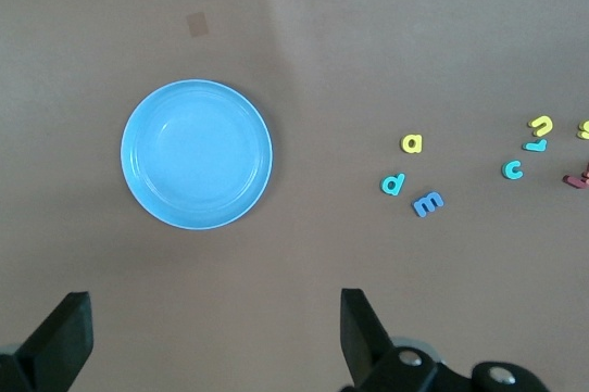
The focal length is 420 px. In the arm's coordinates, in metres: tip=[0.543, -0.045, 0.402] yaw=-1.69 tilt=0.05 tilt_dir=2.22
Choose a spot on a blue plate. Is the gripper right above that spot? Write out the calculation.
Blue plate: at (196, 148)
Going straight down, the gripper lands at: (248, 149)
Gap right in the picture ≈ -0.070 m
Gap up in the picture ≈ 0.003 m
Picture right, in the arm's axes = (cos(yaw), sin(yaw)) = (cos(-1.69), sin(-1.69)) = (-0.119, -0.993)
Picture up, in the arm's axes = (-sin(yaw), cos(yaw)) = (0.993, -0.119)
Move = gap right × picture right + gap up × picture up = -0.070 × (-0.119, -0.993) + 0.003 × (0.993, -0.119) = (0.011, 0.069) m
Target = tip + move = (0.543, -0.045) + (0.011, 0.069) = (0.554, 0.024) m
Length of the move = √(0.011² + 0.069²) = 0.070 m
Lined up (within 0.02 m)? 0.070 ≥ 0.02, so no
